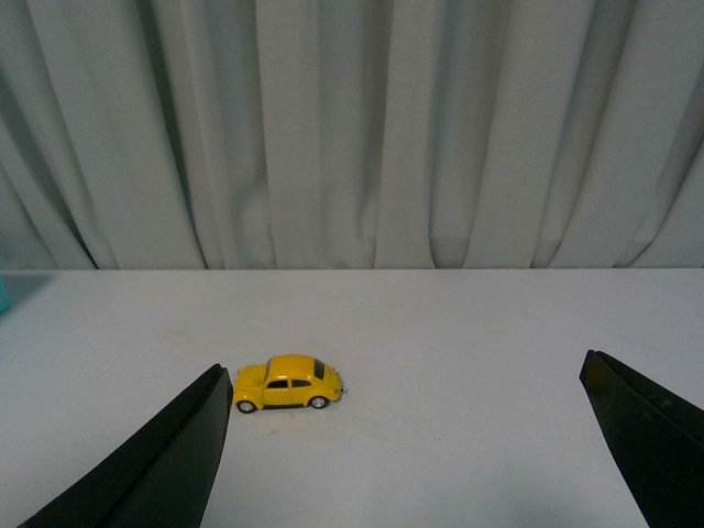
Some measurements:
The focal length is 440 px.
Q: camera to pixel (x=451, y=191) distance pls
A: 58.7 centimeters
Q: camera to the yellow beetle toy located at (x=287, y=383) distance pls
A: 39.0 centimeters
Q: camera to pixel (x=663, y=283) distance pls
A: 62.4 centimeters
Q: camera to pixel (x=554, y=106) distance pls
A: 49.1 centimeters
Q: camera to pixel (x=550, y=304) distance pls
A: 58.5 centimeters
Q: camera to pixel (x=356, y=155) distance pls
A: 55.0 centimeters
